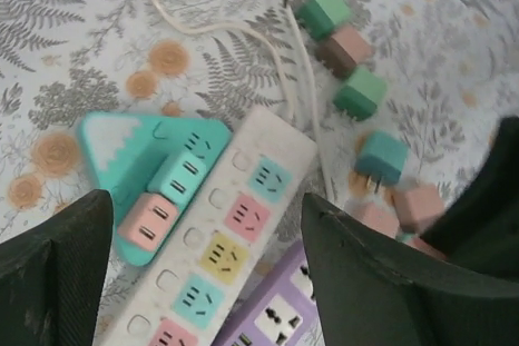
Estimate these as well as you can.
(1) Which way, left or right, should a helper shove the teal plug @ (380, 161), as seen by the camera, so the gap between it and the gripper grows?
Solution: right
(2) Sweeping left in the camera image, does the gripper travel toward or away from the teal plug?
Solution: away from
(3) Sideways bump of the pink block @ (150, 219) with the gripper: trailing edge is left or right, camera view?
Solution: right
